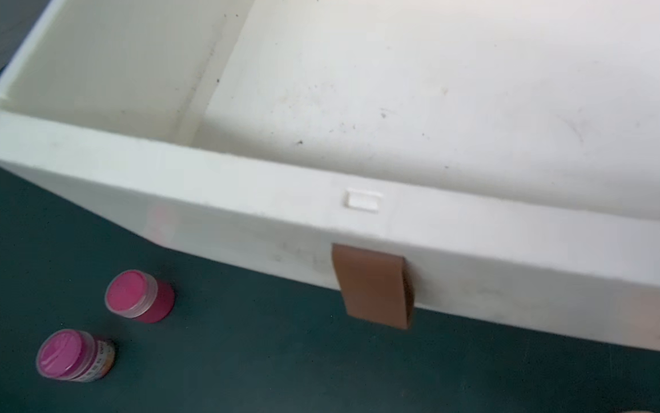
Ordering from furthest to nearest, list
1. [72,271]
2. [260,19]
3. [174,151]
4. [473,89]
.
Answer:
[72,271]
[260,19]
[473,89]
[174,151]

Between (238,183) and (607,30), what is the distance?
0.178 m

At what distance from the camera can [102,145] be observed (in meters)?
0.121

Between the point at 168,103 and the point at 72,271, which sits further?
the point at 72,271

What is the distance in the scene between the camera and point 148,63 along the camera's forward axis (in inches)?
7.28

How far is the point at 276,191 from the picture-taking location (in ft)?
0.333

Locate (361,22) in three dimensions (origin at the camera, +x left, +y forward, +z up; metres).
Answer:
(-0.019, 0.206, 0.086)

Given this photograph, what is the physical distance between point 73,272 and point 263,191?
1.235ft

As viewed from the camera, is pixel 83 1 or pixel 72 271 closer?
pixel 83 1

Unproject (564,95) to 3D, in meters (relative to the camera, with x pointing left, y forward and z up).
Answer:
(-0.105, 0.160, 0.047)

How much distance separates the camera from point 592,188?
14.1 cm

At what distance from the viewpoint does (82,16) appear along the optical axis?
0.534 feet

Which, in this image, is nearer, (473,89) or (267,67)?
(473,89)

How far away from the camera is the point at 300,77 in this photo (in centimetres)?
20.3

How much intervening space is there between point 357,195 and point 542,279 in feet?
0.162

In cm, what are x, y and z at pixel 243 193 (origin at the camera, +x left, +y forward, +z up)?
(2.0, 10.4, 0.2)

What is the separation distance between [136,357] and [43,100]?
252mm

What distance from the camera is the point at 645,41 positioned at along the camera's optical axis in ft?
0.519

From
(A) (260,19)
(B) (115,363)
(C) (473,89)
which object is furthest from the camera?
(B) (115,363)

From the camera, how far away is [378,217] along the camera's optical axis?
92 mm

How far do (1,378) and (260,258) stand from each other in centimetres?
35.5

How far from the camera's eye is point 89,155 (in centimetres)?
12.1

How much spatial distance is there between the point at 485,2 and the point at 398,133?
8.0 cm
